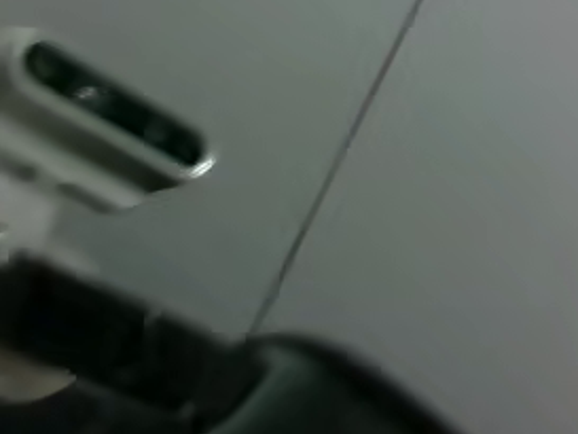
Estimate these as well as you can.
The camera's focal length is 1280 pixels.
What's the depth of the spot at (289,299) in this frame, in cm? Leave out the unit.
83.1
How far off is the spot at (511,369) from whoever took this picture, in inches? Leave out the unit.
34.4
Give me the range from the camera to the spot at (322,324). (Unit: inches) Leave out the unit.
33.2
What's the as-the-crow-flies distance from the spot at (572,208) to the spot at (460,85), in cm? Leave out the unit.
11.8
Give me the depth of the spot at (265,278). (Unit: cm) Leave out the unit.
82.1
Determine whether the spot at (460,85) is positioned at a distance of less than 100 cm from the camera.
Yes
